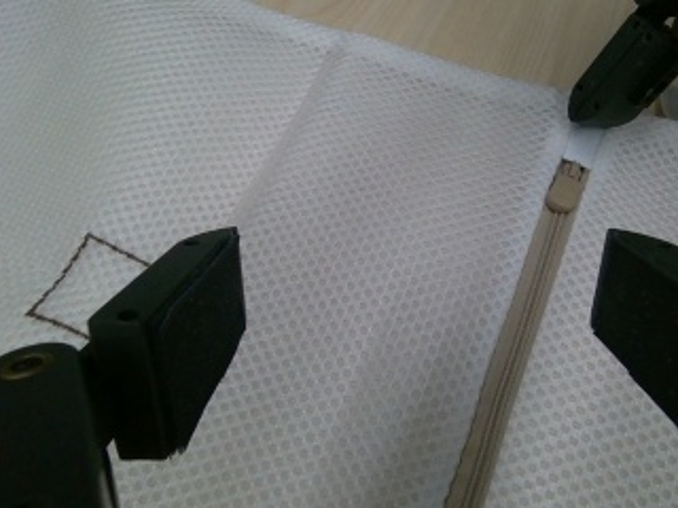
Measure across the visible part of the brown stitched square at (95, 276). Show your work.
Real span ≈ 3.3 cm
Edge pixels: (59, 326), (117, 248)
Span in the image = sqrt((117 - 59)^2 + (326 - 248)^2) = 97 px
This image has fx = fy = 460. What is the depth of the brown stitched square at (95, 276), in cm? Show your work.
Depth = focal length * real span / span in the image = 460 * 3.3 / 97 = 15.6 cm
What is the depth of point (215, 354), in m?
0.09
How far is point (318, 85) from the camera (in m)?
0.20
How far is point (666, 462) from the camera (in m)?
0.15
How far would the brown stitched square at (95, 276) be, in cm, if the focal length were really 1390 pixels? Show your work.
Depth = focal length * real span / span in the image = 1390 * 3.3 / 97 = 47.3 cm
